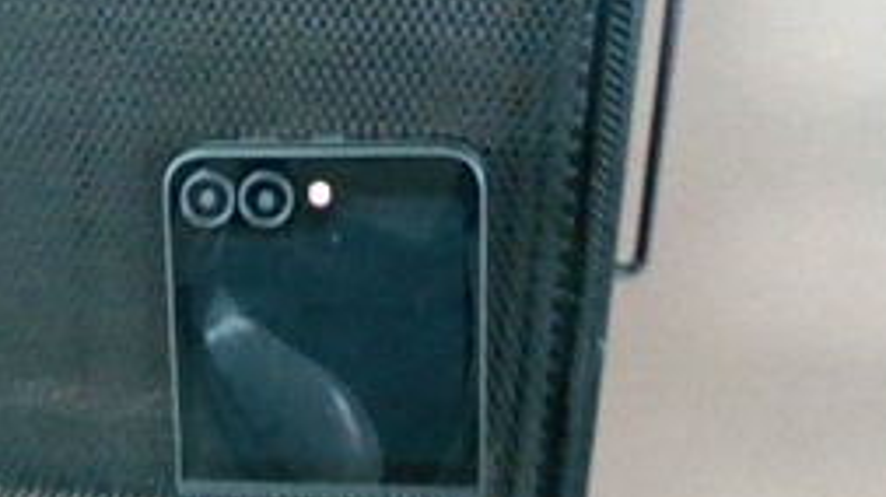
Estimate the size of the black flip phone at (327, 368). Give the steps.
Physical size: about 8.0 cm
Endpoints: (327, 148), (327, 491)
Size in pixels = 491 - 148 = 343 px
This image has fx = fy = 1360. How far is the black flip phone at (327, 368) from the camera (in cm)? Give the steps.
Distance from the camera = focal length * physical size / size in pixels = 1360 * 8.0 / 343 = 31.7 cm
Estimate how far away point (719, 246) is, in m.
0.441
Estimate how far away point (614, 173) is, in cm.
29.6
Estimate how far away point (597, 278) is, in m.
0.301
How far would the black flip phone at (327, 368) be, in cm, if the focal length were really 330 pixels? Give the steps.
Distance from the camera = focal length * physical size / size in pixels = 330 * 8.0 / 343 = 7.7 cm
